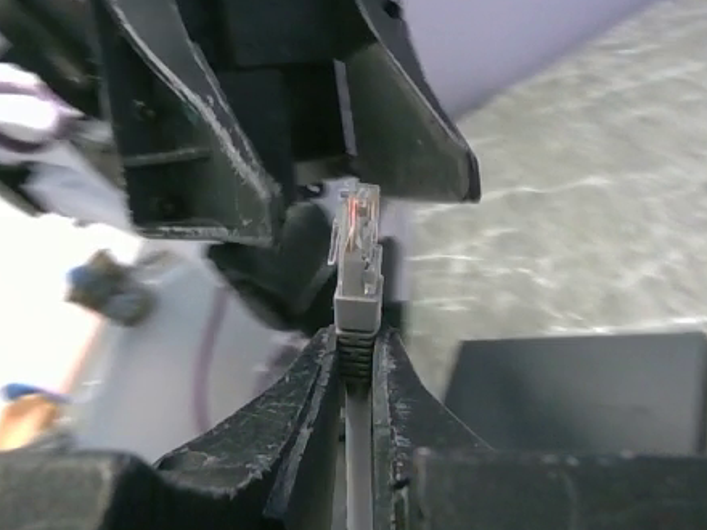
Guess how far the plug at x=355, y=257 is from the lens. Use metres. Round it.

0.13 m

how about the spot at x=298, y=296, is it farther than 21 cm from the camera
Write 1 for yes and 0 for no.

1

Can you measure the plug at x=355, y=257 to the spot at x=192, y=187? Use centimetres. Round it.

9 cm

